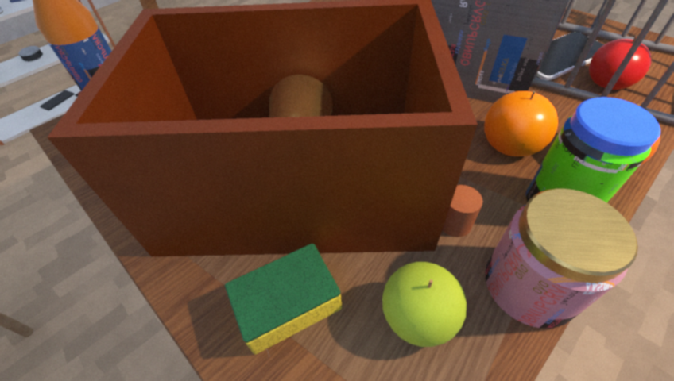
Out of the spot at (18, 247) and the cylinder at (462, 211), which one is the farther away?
Looks like the spot at (18, 247).

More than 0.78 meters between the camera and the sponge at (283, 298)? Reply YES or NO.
NO

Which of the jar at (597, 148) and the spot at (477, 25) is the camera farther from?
Probably the spot at (477, 25).

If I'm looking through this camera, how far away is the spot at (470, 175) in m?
Close to 0.442 meters.

